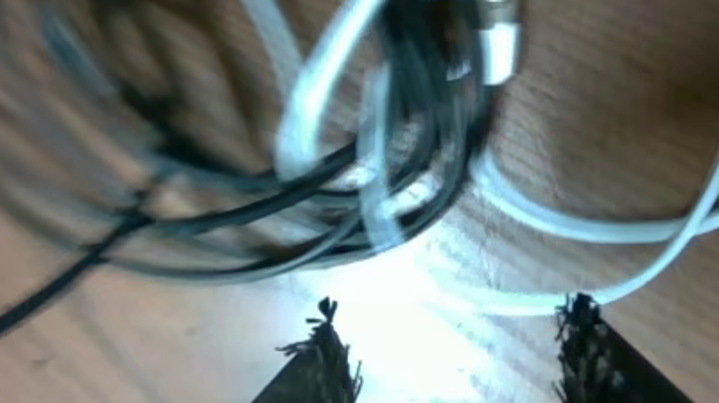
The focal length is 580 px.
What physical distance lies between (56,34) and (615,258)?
187mm

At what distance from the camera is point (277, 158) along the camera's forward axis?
0.178 metres

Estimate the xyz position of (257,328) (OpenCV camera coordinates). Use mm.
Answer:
(-32, 40, 195)

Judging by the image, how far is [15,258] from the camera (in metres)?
0.233

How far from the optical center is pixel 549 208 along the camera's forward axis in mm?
147

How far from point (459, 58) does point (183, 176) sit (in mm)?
98

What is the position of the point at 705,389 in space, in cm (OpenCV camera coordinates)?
(8.9, 4.9, 14.2)

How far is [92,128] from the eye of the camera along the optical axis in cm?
20.4

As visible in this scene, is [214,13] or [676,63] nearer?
[676,63]

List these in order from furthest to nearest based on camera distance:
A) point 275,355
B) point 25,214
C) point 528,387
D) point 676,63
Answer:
point 25,214
point 275,355
point 528,387
point 676,63

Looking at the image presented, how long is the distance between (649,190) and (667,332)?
1.48 inches

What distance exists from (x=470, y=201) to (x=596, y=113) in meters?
0.040

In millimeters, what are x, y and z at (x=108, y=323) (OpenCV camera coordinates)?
(-87, 43, 221)

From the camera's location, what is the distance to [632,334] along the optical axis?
0.480 ft

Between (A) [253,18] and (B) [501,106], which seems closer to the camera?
(B) [501,106]

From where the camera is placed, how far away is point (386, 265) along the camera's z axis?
17.1 centimetres

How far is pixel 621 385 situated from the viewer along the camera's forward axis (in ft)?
0.240

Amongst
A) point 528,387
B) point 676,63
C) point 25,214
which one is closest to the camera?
point 676,63

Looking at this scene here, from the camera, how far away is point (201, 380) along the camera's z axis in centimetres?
20.9

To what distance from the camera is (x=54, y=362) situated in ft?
0.777

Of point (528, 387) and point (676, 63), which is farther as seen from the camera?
point (528, 387)

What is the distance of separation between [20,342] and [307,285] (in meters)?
0.129

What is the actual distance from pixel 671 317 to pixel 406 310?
0.072m
